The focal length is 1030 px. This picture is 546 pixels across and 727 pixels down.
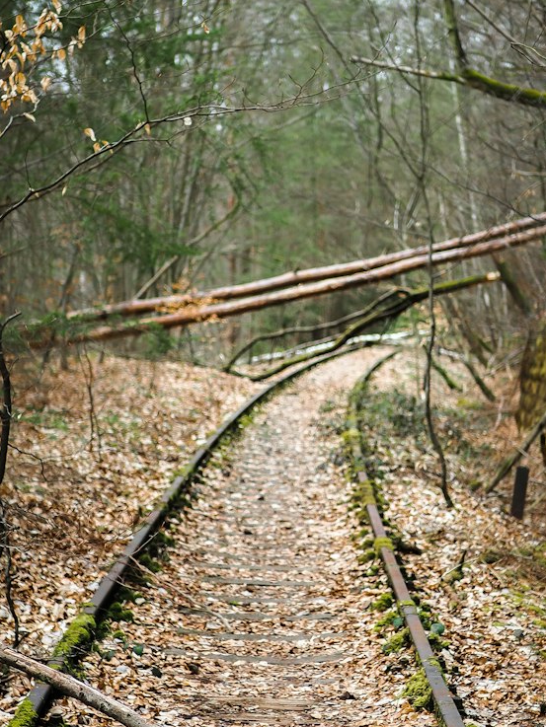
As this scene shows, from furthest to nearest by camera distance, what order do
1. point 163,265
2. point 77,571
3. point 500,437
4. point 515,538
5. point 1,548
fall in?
point 163,265 → point 500,437 → point 515,538 → point 77,571 → point 1,548

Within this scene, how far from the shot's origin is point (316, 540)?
997cm

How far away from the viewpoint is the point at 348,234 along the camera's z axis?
114ft

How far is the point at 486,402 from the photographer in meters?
18.4

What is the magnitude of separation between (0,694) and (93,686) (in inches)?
20.9

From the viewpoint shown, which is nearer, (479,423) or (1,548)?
(1,548)

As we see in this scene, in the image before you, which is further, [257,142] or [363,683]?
[257,142]

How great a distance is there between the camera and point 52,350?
47.6 feet

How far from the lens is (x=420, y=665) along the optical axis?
248 inches

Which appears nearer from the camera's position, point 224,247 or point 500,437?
point 500,437

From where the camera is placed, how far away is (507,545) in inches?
366

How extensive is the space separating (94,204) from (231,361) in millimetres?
8407

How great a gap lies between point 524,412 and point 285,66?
14409 millimetres

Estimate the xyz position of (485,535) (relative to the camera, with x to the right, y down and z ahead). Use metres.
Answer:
(2.01, 1.63, 9.63)

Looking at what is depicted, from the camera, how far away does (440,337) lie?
2263 centimetres

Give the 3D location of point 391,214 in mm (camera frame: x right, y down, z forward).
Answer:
(3535, -4439, 30422)

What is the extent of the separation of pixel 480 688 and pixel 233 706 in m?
1.48

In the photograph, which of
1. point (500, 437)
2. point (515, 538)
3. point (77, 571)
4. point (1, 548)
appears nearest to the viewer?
point (1, 548)

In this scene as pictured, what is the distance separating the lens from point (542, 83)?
1274 cm

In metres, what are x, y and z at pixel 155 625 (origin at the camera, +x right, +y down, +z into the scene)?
(-0.82, 1.85, 7.32)

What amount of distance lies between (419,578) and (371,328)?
19.9 meters

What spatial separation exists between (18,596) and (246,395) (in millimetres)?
11899

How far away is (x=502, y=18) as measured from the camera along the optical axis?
48.0 feet
